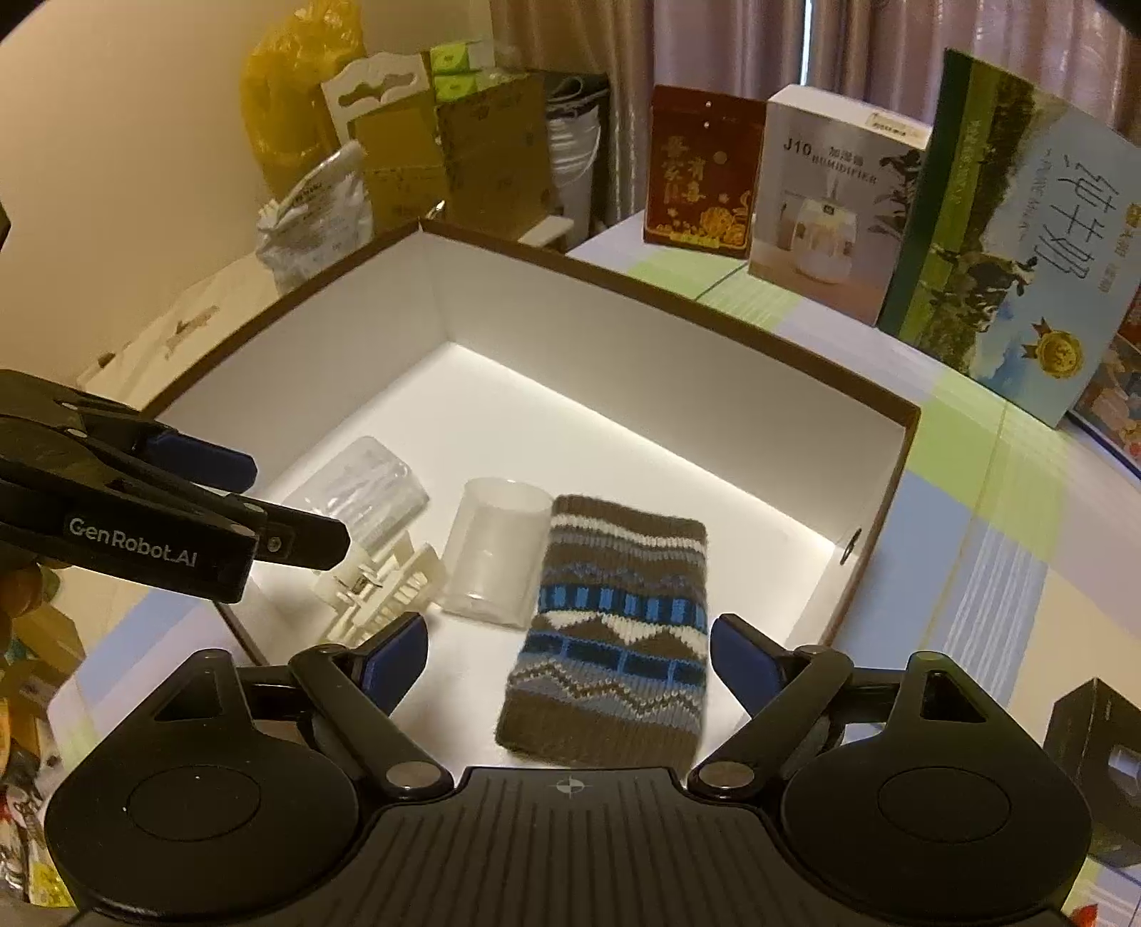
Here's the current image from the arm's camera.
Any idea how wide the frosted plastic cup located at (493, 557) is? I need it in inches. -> 2.1 in
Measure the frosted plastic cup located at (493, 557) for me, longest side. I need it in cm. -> 8.0 cm
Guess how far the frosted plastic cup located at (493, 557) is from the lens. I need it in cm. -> 28.2 cm
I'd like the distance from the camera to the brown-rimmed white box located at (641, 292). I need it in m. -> 0.262 m
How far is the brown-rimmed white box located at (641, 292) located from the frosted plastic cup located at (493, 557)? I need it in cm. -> 16.0 cm
